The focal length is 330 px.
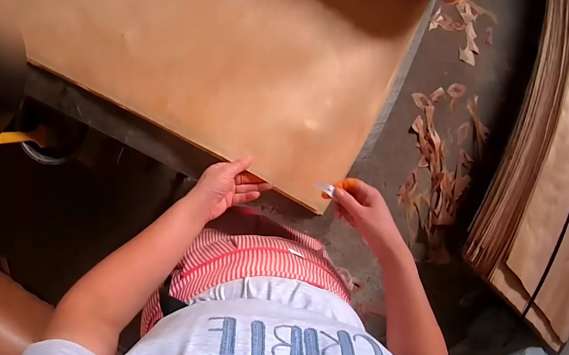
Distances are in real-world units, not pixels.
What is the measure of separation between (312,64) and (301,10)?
0.098m

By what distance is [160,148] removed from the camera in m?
0.498

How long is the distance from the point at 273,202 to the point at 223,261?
170 mm

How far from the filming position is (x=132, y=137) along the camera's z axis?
1.595 ft

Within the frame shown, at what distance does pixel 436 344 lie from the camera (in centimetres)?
36.6

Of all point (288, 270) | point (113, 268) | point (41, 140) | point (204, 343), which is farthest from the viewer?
point (41, 140)

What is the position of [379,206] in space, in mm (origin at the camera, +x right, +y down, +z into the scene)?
(132, 38, 437)

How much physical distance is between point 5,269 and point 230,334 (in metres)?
1.603

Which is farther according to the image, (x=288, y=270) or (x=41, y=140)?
(x=41, y=140)

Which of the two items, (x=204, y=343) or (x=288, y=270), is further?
(x=288, y=270)

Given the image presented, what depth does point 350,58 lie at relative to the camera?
539 millimetres

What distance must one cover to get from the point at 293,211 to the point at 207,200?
7.16 inches

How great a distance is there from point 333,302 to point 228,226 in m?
0.323

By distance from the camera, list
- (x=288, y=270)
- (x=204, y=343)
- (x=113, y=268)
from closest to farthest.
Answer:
(x=204, y=343) < (x=113, y=268) < (x=288, y=270)

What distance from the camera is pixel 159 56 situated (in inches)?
18.39

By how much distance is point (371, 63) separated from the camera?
550 mm

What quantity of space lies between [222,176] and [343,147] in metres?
0.224

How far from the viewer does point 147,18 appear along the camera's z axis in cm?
45.9

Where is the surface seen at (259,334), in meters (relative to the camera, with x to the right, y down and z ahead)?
(-0.015, 0.113, 0.218)

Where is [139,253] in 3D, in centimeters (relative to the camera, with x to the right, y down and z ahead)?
(-16.7, 8.8, 34.6)

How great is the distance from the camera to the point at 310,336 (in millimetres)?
233

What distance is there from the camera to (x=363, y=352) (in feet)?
0.741

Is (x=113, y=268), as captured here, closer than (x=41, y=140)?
Yes
